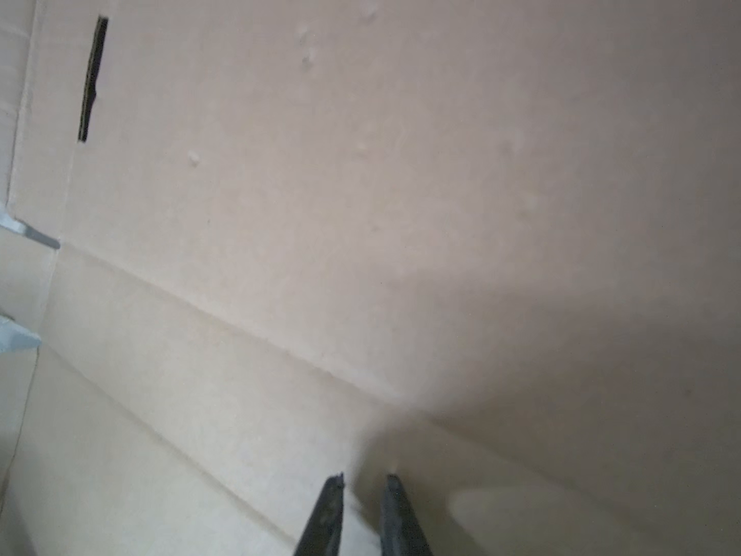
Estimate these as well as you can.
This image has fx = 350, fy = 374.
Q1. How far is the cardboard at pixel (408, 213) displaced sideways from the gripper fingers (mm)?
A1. Right: 14 mm

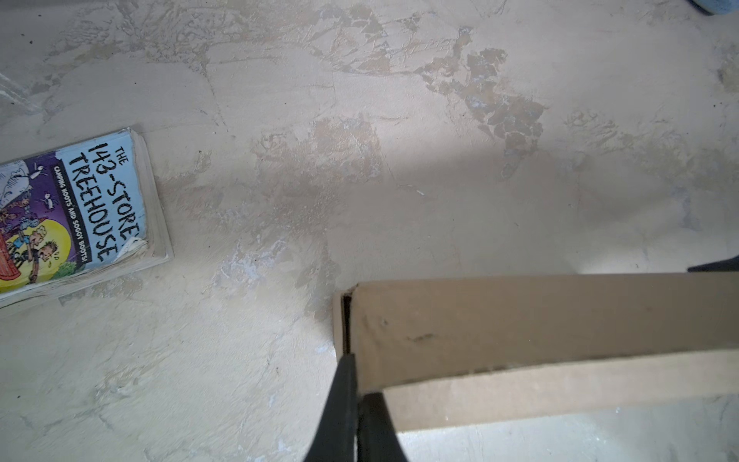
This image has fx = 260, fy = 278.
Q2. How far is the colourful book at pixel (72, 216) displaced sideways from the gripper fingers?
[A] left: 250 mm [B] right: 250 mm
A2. A

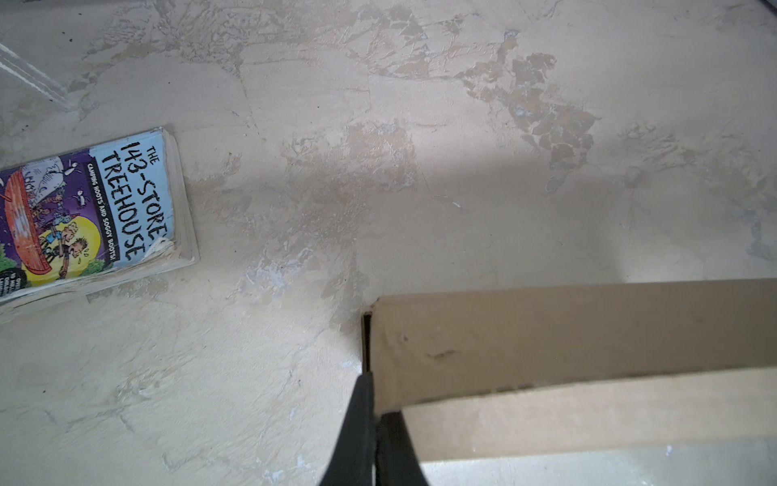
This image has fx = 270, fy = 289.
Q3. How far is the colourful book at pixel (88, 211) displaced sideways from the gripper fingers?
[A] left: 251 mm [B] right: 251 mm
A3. A

